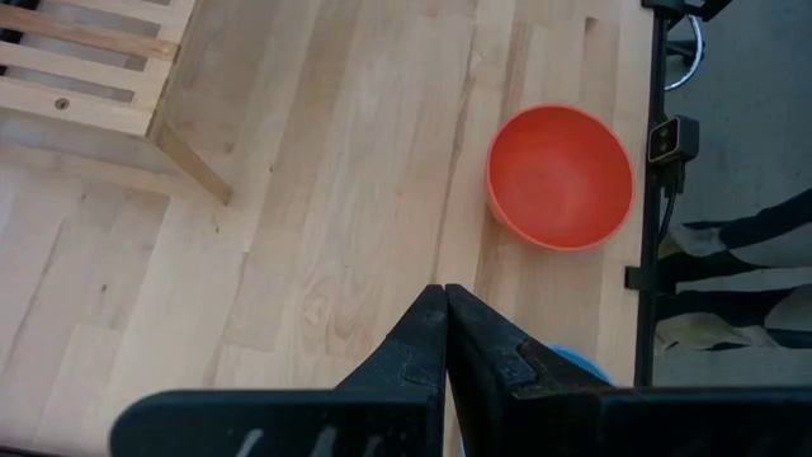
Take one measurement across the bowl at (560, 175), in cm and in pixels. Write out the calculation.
Physical size ≈ 14.7 cm
Edges: (560, 105), (560, 250)
Size in the image = 250 - 105 = 145 px
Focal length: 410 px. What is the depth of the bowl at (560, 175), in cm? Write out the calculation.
Distance = focal length * physical size / size in the image = 410 * 14.7 / 145 = 41.6 cm
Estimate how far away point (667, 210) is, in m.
0.461
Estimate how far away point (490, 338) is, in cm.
7.2
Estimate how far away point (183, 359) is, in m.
0.391
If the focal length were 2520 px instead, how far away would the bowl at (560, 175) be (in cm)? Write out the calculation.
Distance = focal length * physical size / size in the image = 2520 * 14.7 / 145 = 255.5 cm
